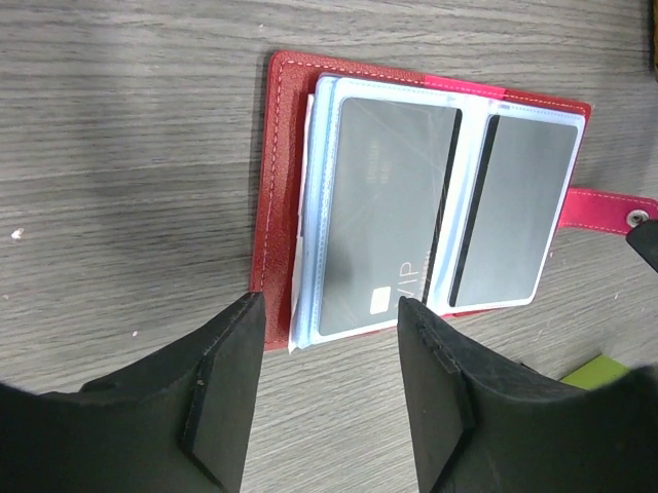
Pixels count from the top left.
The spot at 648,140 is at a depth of 246 millimeters.
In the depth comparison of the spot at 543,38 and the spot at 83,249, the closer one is the spot at 83,249.
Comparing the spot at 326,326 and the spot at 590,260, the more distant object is the spot at 590,260.
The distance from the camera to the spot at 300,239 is 152 millimeters.
